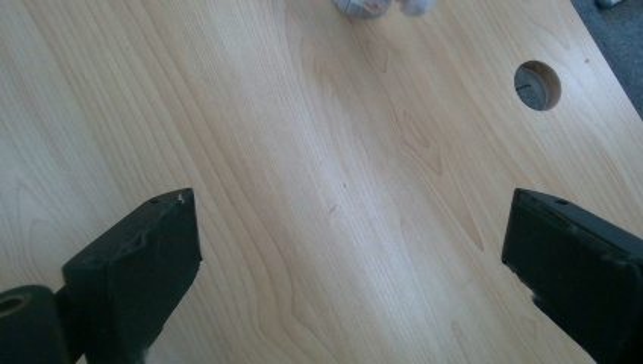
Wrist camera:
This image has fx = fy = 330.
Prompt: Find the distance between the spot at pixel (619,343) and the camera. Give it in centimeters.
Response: 6.0 centimeters from the camera.

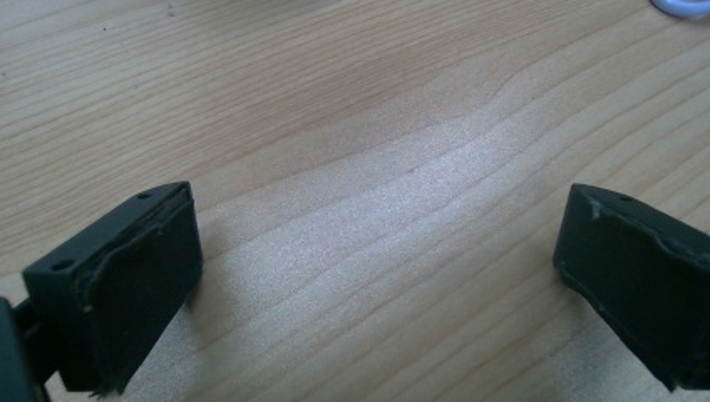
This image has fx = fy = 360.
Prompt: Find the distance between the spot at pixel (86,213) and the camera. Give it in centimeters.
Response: 10.2 centimeters from the camera.

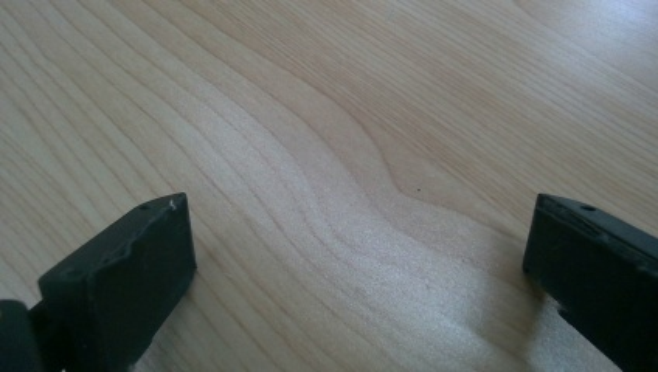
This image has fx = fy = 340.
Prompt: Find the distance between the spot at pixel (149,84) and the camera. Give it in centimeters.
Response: 12.8 centimeters from the camera.

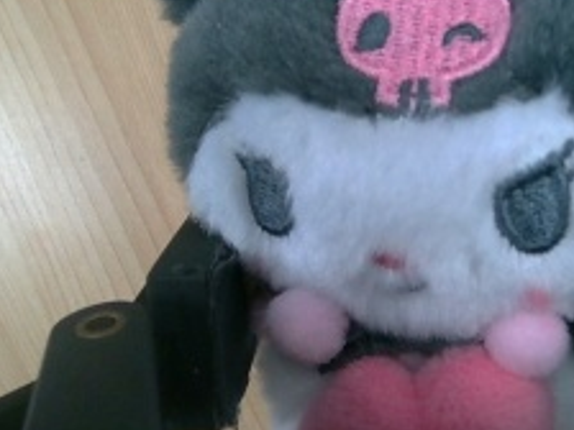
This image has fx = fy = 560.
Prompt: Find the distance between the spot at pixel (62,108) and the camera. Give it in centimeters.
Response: 30.6 centimeters from the camera.

